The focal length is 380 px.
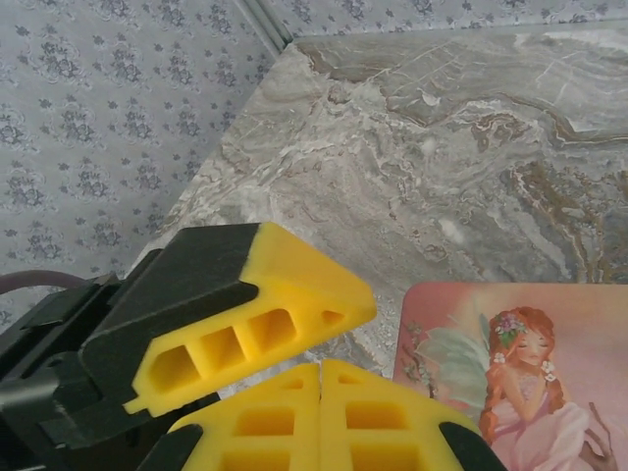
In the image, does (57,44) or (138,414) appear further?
(57,44)

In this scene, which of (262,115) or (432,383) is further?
(262,115)

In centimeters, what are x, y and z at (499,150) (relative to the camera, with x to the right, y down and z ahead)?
(17.4, -8.0, 36.1)

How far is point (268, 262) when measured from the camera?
0.274 feet

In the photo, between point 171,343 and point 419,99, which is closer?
point 171,343

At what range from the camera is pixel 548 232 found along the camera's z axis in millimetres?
306

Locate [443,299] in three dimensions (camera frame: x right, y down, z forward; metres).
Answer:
(0.080, 0.041, 0.242)

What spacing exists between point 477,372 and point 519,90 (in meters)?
0.298

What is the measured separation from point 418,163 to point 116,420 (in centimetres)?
36.9

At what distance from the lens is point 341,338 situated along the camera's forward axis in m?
0.355

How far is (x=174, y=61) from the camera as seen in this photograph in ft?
1.992

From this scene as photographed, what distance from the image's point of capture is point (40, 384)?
0.289 feet

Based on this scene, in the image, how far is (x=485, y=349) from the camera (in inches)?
8.54

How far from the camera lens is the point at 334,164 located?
465mm

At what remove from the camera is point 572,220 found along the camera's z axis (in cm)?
30.1

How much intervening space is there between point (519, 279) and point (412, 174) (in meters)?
0.152

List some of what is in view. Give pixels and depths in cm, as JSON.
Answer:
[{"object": "box", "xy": [520, 373], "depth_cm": 20.3}]

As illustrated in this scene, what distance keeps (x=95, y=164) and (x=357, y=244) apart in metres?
0.429
